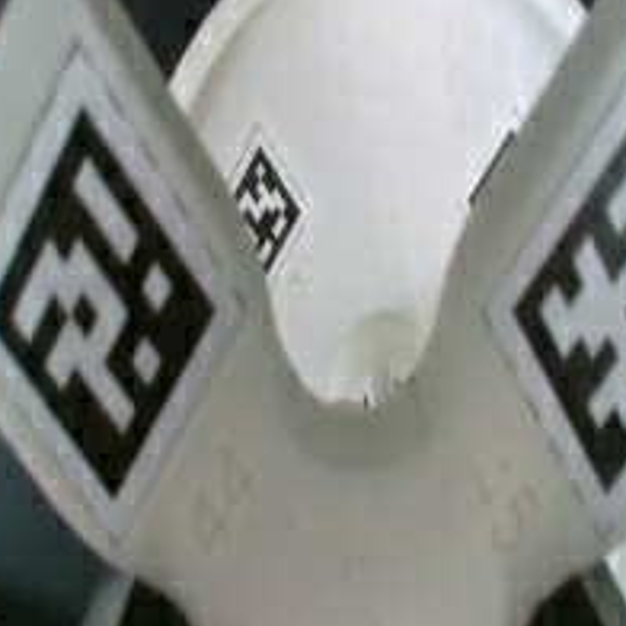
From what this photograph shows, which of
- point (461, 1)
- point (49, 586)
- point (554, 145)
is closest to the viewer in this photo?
point (554, 145)

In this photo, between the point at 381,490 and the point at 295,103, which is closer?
the point at 381,490

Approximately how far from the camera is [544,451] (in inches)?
2.57

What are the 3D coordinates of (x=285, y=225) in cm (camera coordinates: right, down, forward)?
(-1.0, -1.8, 18.7)

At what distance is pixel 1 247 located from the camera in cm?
5.9

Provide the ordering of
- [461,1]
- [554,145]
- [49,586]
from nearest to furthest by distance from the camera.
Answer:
[554,145] → [461,1] → [49,586]

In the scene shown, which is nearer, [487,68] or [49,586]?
[487,68]

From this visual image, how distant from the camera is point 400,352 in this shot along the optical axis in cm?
18.5

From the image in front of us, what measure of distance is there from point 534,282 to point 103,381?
2.08 inches

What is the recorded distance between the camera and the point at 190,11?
175 millimetres

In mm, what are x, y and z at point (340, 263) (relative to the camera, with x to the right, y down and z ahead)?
(10, -11, 190)

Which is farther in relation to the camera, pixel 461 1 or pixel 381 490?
pixel 461 1

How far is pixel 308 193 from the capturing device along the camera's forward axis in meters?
0.18

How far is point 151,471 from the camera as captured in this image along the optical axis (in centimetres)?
6.5

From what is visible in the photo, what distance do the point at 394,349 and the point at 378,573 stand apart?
0.388 ft

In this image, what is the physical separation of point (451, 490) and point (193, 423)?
35 millimetres

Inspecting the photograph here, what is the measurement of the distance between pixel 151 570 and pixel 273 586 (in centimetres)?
1.7

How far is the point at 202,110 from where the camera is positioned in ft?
0.59

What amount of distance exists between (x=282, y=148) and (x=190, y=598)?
125 millimetres

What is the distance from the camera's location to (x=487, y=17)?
0.17m

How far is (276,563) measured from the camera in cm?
7.0

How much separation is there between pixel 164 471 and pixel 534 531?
5.0cm

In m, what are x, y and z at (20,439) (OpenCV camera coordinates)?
(-0.036, 0.009, 0.064)
